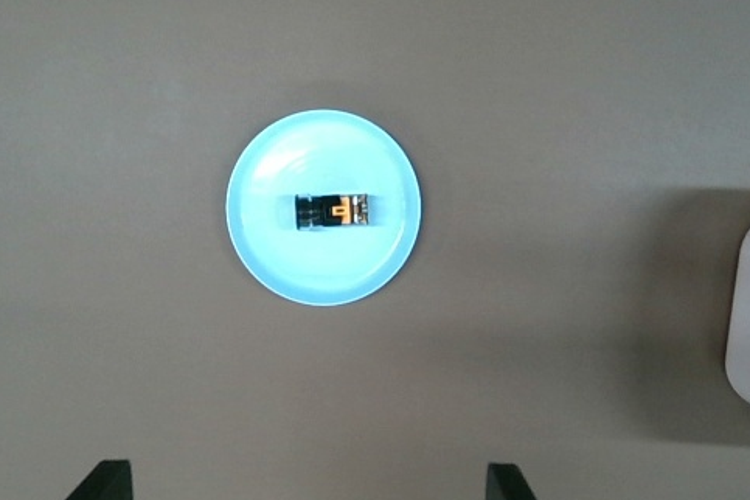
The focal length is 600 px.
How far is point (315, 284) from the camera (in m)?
0.599
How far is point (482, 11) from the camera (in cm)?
56.9
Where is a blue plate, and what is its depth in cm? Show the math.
Pixel: (388, 255)
Edge pixels: (225, 208), (421, 208)
Size in pixels = 421 - 225 = 196 px
Actual size: about 19.0 cm
Distance from the camera = focal length * actual size / size in pixels = 600 * 19.0 / 196 = 58.2 cm
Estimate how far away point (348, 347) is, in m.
0.613
